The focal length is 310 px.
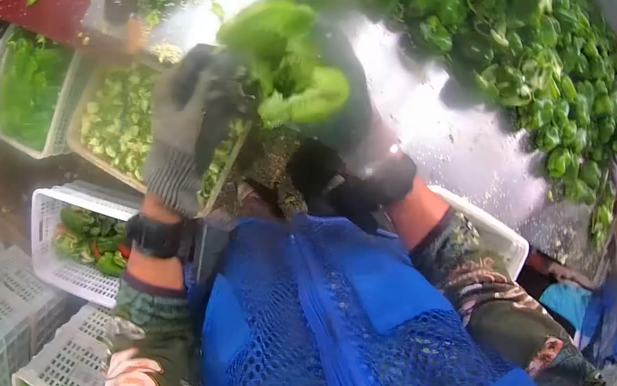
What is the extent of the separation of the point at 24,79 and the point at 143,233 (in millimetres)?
933

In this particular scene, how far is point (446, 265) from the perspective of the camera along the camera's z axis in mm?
288

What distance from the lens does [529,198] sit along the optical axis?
0.808 m

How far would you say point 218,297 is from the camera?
0.776 ft

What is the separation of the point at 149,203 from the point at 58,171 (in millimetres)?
1165

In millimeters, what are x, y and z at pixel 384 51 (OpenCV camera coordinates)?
(183, -312, 637)

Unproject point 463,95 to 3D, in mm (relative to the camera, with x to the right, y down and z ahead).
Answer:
(413, -231, 705)

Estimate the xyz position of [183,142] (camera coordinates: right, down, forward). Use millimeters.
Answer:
(-94, -37, 219)

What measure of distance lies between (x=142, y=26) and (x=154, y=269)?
0.523 metres

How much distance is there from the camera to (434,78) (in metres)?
0.679

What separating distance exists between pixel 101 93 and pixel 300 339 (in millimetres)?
929

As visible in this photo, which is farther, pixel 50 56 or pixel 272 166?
pixel 272 166

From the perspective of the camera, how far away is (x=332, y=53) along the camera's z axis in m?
0.245

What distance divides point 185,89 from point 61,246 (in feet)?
3.611

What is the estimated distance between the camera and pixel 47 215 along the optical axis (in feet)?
2.777

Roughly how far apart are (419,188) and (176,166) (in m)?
0.226

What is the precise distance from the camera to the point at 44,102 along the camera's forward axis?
2.238ft

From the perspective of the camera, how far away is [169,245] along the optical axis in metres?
0.252

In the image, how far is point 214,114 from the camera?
0.733 ft
